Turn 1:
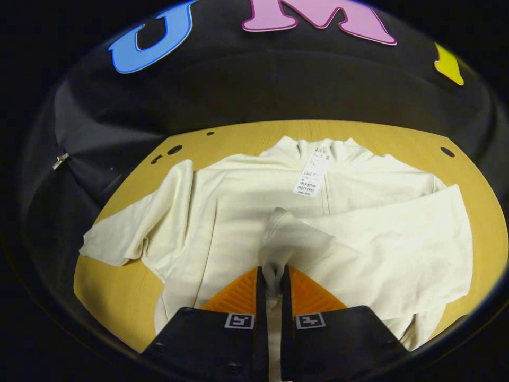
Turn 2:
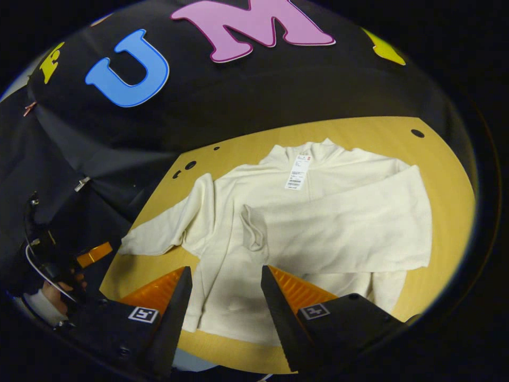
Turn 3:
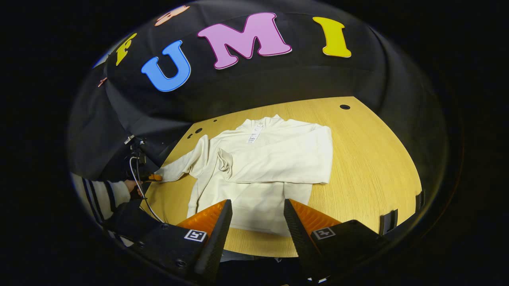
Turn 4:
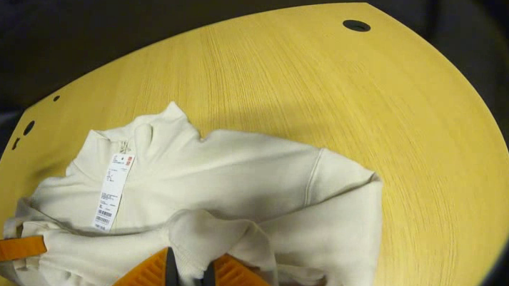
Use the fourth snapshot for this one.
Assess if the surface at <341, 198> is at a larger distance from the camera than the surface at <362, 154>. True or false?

false

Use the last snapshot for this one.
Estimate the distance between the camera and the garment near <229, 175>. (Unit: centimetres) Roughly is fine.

The garment near <229, 175> sits about 23 cm away.

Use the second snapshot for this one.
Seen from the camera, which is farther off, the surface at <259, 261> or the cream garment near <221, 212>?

The cream garment near <221, 212> is farther.

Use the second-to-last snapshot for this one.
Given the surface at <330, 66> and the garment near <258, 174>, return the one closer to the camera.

The garment near <258, 174> is nearer the lens.

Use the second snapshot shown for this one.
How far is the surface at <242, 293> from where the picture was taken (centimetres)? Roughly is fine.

About 21 cm.

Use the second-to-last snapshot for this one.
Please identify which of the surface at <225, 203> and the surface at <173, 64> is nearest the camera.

The surface at <225, 203> is nearer.

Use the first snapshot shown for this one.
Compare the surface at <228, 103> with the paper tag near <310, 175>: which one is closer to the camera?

The paper tag near <310, 175> is nearer the lens.

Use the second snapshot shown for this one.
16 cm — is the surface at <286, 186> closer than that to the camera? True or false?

false

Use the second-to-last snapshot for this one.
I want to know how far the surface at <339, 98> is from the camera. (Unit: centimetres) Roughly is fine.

Somewhere near 58 cm.

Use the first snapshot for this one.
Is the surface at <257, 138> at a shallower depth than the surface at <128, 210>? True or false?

false

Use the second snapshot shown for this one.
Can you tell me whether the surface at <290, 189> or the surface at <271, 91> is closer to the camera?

The surface at <290, 189> is nearer the lens.

